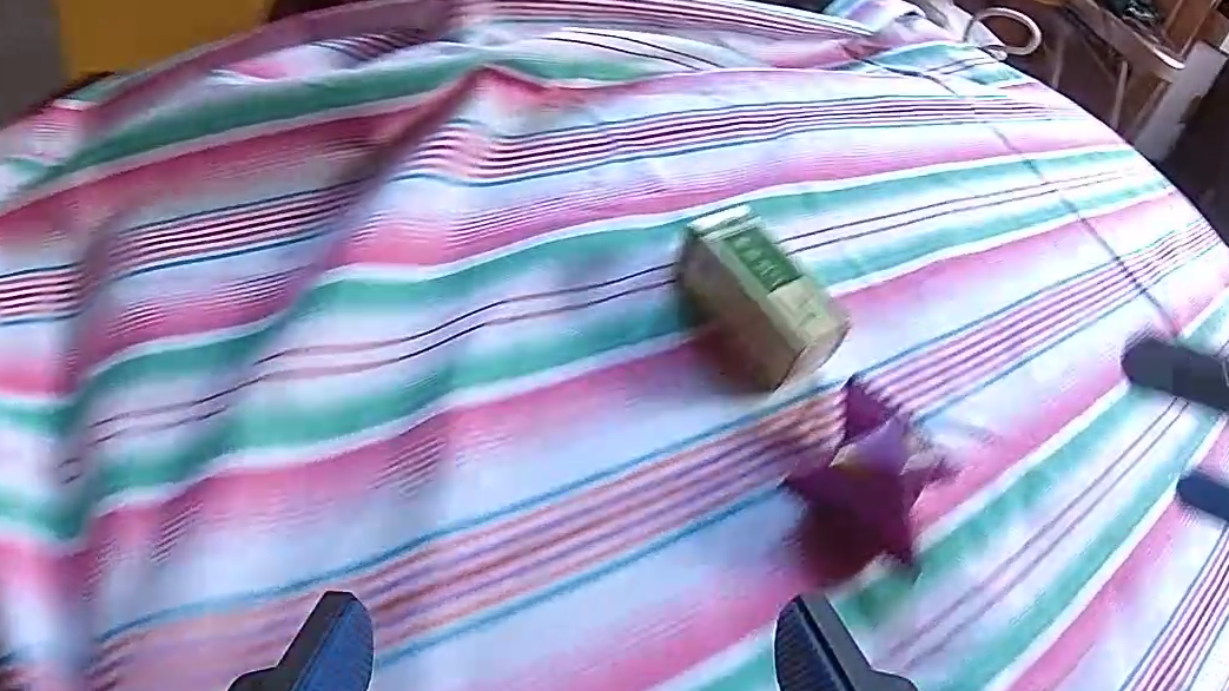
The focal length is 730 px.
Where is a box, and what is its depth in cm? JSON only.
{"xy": [774, 310], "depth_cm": 26.0}
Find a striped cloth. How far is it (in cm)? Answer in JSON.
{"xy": [296, 310], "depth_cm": 24.0}
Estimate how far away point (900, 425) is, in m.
0.232
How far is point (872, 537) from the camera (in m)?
0.230
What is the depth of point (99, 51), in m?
0.608
